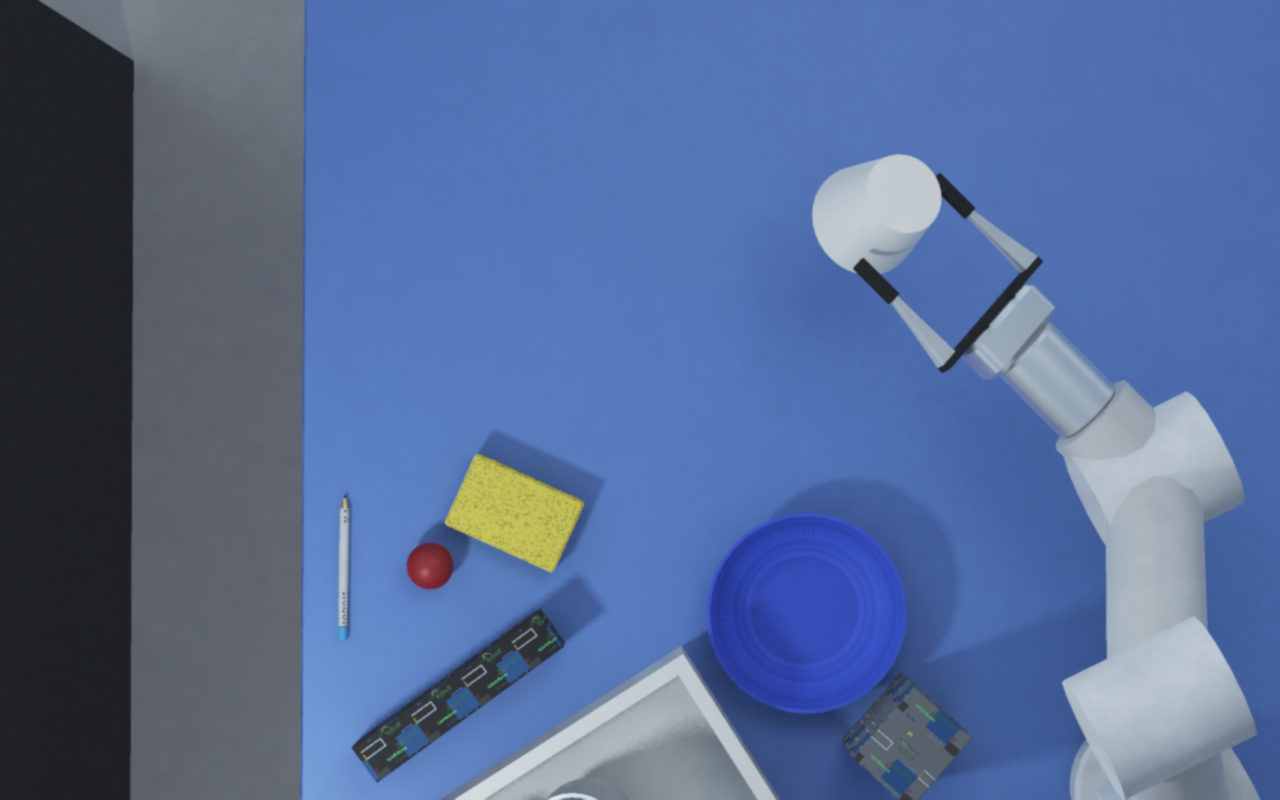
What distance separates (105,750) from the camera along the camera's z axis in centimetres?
315.2

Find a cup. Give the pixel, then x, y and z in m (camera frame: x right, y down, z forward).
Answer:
(876, 211), at (0.177, -0.141, 2.118)

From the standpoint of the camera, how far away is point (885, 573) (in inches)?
93.12

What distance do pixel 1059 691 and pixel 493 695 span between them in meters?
0.480

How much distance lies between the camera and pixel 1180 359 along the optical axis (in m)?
2.390

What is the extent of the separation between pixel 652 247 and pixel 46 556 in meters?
0.803

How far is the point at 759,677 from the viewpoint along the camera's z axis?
2.373 meters

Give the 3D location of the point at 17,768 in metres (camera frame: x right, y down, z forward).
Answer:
(-0.597, 0.353, 2.705)

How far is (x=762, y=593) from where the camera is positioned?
7.833 ft

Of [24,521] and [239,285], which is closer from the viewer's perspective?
[24,521]

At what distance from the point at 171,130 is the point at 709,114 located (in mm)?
1101

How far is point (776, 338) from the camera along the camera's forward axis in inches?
94.10

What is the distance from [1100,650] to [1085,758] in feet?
0.312

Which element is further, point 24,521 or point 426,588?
point 24,521

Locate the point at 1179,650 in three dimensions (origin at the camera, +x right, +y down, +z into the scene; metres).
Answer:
(0.384, 0.178, 2.011)

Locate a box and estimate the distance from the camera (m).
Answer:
(458, 695), 2.342 m

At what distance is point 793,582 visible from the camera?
2.387 meters

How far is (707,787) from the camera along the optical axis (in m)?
2.390

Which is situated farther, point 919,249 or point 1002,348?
point 919,249
